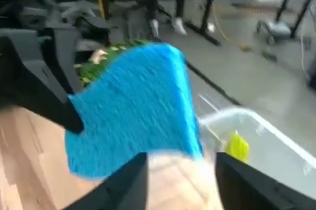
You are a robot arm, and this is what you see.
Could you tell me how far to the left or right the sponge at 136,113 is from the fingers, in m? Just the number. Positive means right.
-0.027

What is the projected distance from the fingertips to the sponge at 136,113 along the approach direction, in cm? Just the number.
4.4

